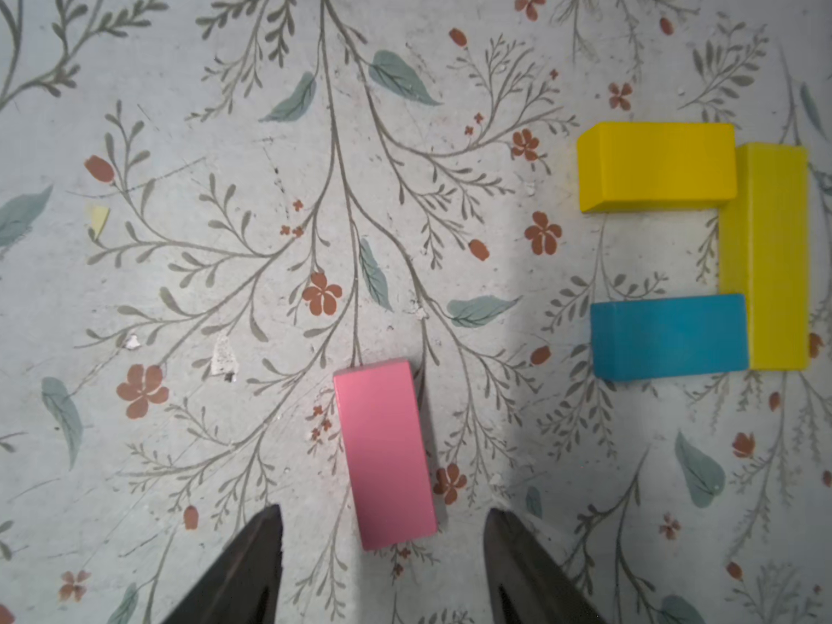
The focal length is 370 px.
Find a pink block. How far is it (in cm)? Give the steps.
Location: (384, 454)
Edges: (370, 365), (399, 542)
Apparent size = √((399 - 370)² + (542 - 365)²) = 179 px
Actual size ≈ 6.1 cm
Depth = focal length × actual size / apparent size = 370 × 6.1 / 179 = 12.6 cm
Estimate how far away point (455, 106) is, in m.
0.153
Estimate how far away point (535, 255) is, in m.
0.156
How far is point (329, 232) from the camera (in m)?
0.146
